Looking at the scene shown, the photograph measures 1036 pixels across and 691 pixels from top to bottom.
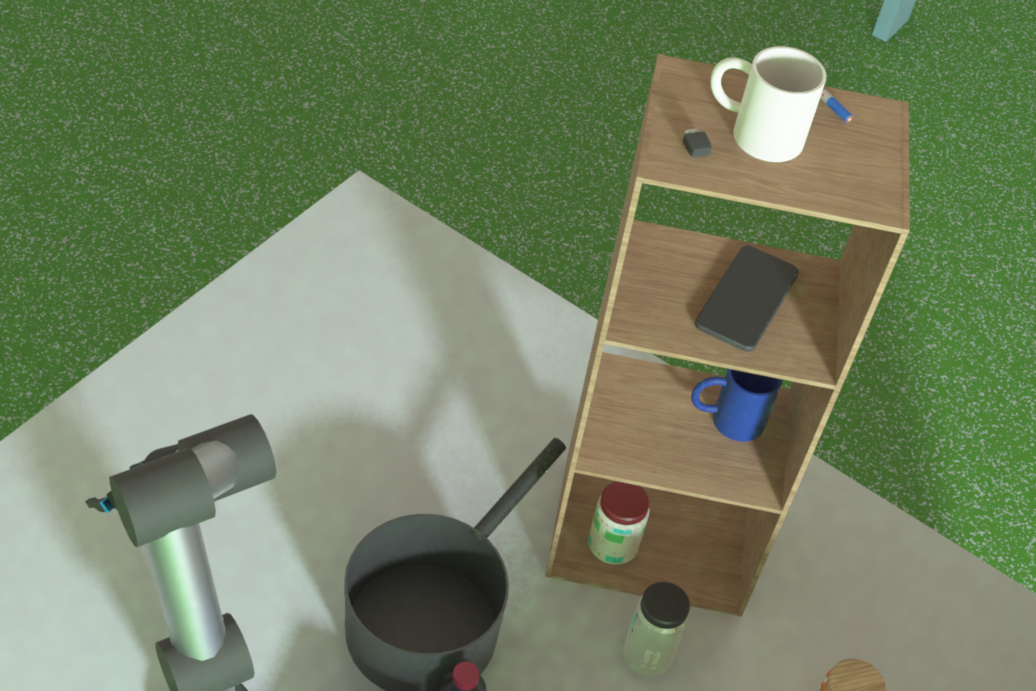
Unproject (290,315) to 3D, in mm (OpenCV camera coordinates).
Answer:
(-338, -45, 2222)

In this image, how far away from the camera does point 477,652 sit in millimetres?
1798

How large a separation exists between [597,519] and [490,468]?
20.3 centimetres

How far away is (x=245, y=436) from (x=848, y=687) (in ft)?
2.505

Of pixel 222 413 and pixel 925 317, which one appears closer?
pixel 222 413

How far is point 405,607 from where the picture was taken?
1919mm

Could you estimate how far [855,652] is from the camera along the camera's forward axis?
1.952 meters

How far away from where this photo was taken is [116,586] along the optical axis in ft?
6.226

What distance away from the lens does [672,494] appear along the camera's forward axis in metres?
2.077

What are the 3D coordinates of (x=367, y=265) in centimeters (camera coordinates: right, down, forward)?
(-23.1, -12.3, 230.4)

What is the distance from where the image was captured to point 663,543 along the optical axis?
2023mm

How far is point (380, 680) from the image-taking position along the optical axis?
1829 mm

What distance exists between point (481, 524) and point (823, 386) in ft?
1.629

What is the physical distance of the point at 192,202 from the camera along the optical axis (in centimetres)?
328.2

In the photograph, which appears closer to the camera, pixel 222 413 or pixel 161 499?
pixel 161 499

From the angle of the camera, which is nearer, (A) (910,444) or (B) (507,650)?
(B) (507,650)

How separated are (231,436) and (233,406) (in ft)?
1.495
